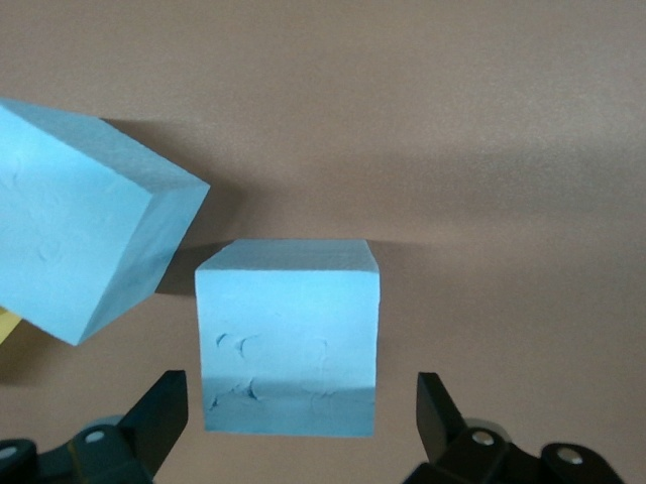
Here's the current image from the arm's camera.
Q1. Working left-to-right across the frame, which of the light blue block seen at (288,308) and the yellow block seen at (10,322) gets handled last, the light blue block seen at (288,308) or the yellow block seen at (10,322)?
Options: the yellow block | the light blue block
A1. the light blue block

Q2. Trading the positions of the yellow block seen at (10,322) and the light blue block seen at (288,308), which of them, the yellow block seen at (10,322) or the light blue block seen at (288,308), moves to the left?
Options: the yellow block | the light blue block
A2. the light blue block

Q3. Sorting objects by depth in ascending order, with depth measured from the camera, which comes first, the light blue block seen at (288,308) or the yellow block seen at (10,322)?
Options: the yellow block | the light blue block
A3. the light blue block

Q4. If a function returns true when its first argument is nearer the camera, does `check(the yellow block seen at (10,322), the light blue block seen at (288,308))` return true?
Options: yes | no
A4. no

